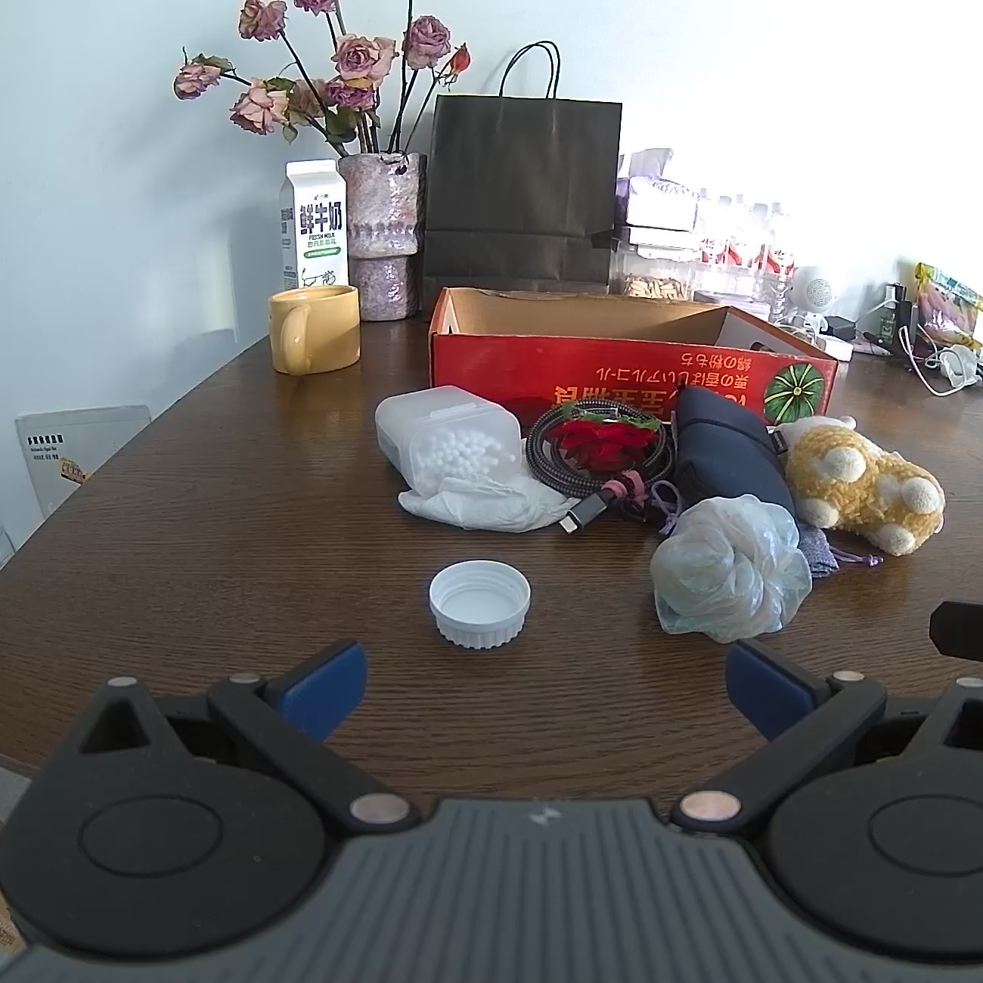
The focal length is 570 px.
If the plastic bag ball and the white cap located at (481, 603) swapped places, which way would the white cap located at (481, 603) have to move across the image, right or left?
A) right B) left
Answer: A
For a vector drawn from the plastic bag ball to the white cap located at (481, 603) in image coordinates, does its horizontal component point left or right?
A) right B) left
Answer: B
